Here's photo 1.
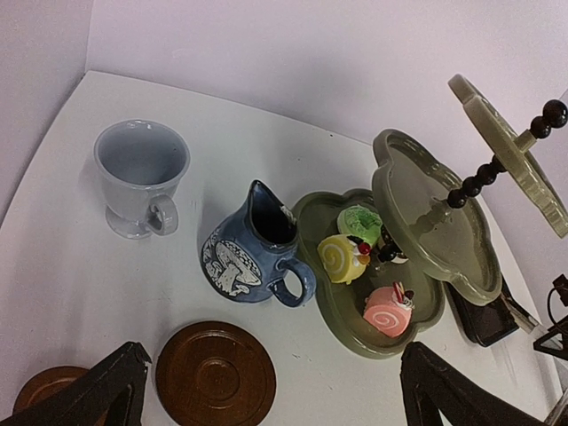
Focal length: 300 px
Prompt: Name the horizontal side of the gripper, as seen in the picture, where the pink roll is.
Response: right

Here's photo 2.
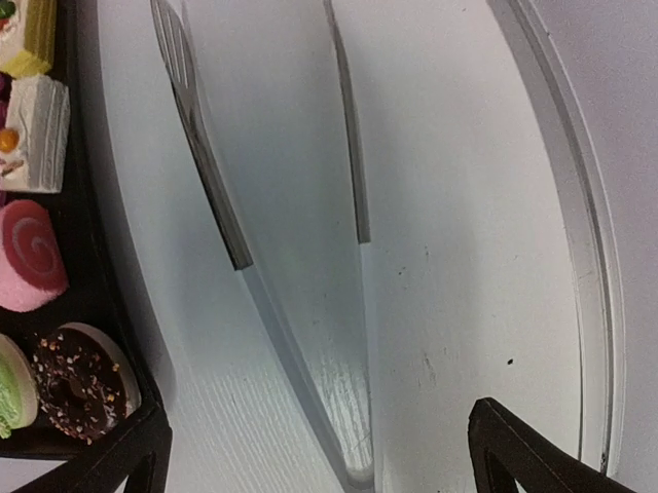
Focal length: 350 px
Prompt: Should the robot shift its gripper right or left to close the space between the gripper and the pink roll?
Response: left

